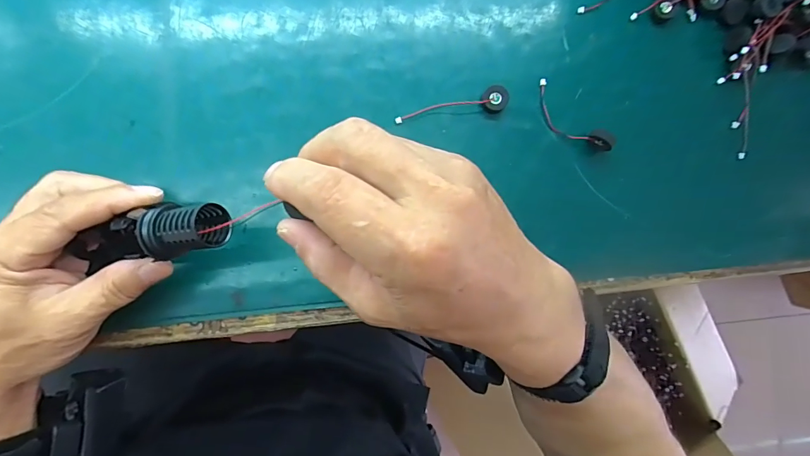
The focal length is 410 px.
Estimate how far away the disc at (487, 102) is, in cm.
32.5
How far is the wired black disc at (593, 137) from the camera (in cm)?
33.8
